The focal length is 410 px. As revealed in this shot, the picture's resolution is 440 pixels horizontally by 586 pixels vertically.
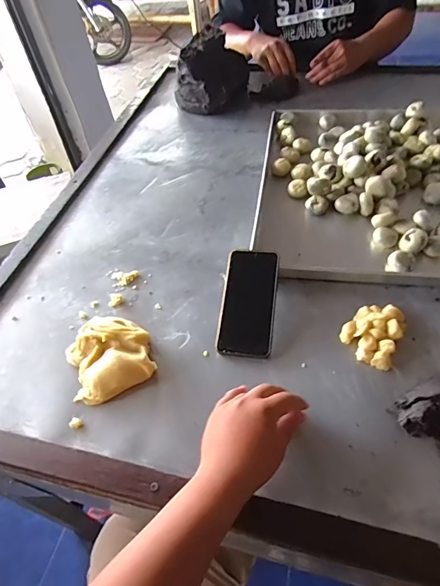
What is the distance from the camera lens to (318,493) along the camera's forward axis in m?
0.44

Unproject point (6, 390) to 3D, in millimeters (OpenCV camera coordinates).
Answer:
(-295, 135, 562)

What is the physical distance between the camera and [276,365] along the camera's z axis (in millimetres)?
552

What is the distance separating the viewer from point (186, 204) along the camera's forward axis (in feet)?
2.60

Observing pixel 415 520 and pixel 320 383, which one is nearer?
pixel 415 520

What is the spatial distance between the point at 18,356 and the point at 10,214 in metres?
0.72

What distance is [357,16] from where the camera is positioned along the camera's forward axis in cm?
115.2

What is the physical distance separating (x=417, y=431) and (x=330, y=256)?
0.30 metres

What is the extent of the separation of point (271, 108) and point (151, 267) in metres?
0.58

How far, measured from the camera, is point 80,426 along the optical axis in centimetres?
51.8

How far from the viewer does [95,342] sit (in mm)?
568

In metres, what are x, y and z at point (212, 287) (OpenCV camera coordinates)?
(-0.012, -0.009, 0.652)

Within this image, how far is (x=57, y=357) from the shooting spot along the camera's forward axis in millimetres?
590

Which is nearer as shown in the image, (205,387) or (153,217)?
(205,387)

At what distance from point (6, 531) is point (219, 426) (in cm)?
116.1

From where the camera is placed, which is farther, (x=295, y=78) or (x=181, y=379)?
(x=295, y=78)

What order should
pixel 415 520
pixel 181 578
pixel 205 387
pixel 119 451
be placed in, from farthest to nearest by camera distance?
1. pixel 205 387
2. pixel 119 451
3. pixel 415 520
4. pixel 181 578

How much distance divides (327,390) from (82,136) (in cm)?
171.4

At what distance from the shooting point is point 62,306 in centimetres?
65.3

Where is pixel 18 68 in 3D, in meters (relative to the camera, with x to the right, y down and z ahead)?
(-0.784, -0.875, 1.585)

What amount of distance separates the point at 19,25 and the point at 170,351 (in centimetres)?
152.6

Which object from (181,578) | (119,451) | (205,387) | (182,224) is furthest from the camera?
(182,224)

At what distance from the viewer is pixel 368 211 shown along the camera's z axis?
70.9 cm
